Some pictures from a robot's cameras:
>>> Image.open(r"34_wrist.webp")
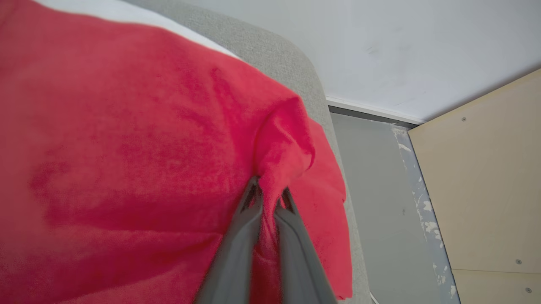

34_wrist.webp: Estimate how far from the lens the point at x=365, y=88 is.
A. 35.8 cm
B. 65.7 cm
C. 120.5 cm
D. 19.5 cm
B
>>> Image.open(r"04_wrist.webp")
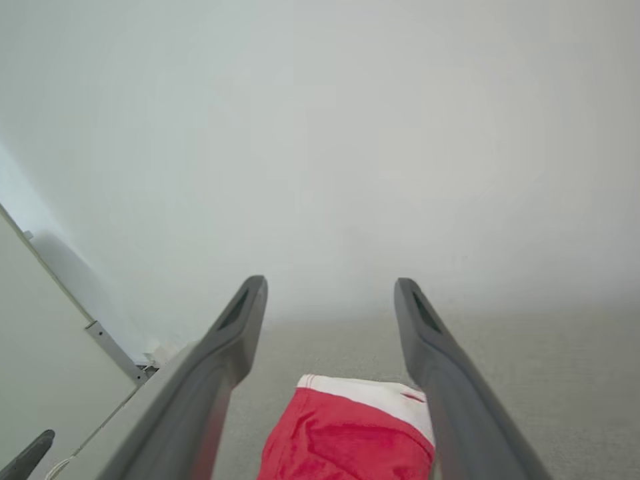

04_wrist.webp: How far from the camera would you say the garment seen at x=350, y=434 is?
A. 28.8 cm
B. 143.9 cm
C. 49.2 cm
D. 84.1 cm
A
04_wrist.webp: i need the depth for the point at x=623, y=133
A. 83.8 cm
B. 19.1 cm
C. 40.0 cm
C
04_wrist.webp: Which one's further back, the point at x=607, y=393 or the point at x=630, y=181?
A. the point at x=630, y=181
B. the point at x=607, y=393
A
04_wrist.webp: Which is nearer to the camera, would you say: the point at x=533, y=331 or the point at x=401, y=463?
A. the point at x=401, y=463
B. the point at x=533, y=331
A
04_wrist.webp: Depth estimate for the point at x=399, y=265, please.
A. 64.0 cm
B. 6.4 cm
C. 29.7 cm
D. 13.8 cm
A
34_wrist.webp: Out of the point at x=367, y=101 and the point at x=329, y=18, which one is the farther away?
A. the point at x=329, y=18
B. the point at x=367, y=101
B
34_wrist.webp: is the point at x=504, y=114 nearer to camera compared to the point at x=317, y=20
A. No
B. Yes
A
